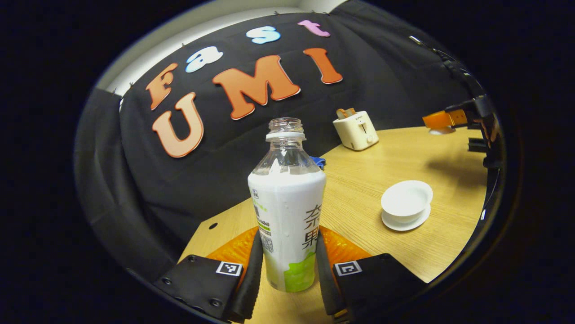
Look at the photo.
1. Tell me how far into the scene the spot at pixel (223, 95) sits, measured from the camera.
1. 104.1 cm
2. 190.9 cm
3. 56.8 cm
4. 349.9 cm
3
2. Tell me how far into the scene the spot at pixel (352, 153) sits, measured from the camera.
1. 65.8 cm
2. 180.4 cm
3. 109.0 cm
1
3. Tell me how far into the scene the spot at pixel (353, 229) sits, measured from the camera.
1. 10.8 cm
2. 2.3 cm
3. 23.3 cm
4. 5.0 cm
3
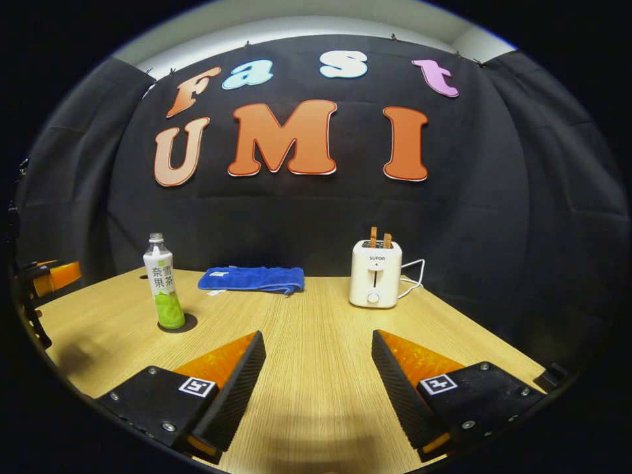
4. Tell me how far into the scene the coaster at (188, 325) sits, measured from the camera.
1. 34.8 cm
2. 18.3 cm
1
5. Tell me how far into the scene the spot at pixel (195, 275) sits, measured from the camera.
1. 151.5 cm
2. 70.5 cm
2
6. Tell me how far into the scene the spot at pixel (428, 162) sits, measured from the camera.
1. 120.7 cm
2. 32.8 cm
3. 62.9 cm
3
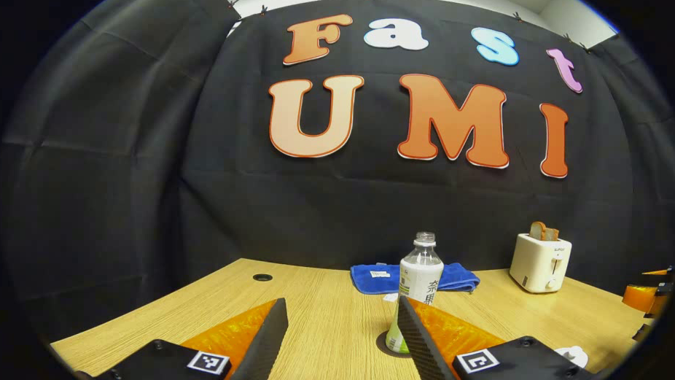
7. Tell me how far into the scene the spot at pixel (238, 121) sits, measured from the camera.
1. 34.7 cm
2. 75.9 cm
2
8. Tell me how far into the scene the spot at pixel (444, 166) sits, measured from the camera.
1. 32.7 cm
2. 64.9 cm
2
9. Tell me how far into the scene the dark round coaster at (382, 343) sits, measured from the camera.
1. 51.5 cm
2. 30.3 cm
2
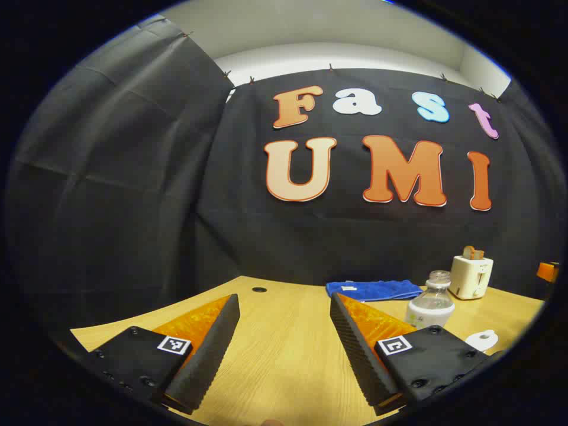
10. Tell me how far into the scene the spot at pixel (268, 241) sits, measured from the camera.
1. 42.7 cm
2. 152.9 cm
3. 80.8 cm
3
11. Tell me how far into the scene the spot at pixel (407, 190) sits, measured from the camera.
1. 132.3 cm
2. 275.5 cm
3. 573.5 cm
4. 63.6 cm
4
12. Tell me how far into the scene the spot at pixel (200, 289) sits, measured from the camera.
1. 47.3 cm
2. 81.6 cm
2
